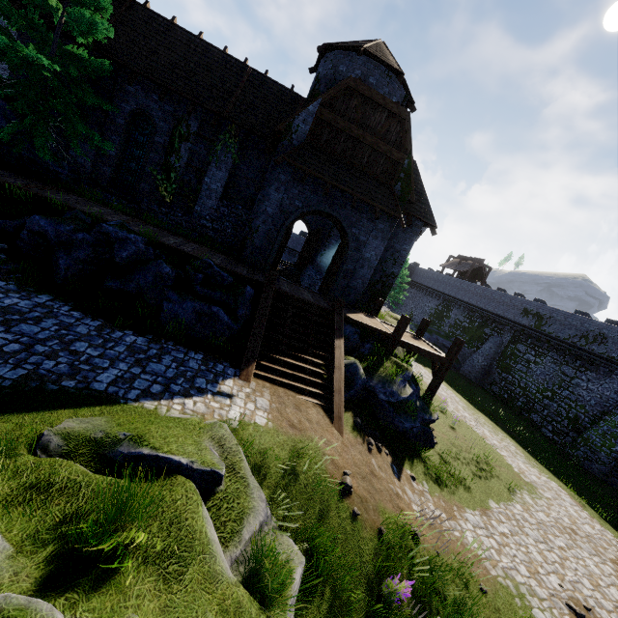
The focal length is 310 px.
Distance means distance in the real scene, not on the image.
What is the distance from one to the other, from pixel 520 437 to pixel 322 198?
21.2 m

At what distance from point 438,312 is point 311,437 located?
42.3 metres

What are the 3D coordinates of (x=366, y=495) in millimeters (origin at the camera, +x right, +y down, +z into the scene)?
(1446, 4703, 7777)

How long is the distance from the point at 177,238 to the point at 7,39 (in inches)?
303

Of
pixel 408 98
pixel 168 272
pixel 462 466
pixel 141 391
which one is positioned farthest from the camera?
pixel 408 98

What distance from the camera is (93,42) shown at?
13336mm

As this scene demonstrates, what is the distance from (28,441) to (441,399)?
22.7 m

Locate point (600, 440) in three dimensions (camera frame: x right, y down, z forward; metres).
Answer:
(20.29, 9.18, 21.53)

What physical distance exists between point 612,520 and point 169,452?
72.9ft

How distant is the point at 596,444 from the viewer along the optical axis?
2156 cm

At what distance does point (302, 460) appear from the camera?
707 centimetres

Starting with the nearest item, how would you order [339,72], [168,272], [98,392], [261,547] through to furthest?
[261,547]
[98,392]
[168,272]
[339,72]

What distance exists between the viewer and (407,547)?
7629mm

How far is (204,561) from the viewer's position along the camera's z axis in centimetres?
370

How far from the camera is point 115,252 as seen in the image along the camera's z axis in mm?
9594

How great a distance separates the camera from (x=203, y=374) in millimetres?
8102

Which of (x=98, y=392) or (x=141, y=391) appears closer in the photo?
(x=98, y=392)

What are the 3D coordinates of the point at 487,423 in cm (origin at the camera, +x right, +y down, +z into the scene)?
(1239, 796, 2148)

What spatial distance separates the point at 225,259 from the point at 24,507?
10.9m

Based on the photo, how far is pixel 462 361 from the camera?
125ft

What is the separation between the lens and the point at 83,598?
2.95m

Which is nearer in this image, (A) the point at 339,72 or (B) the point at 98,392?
(B) the point at 98,392
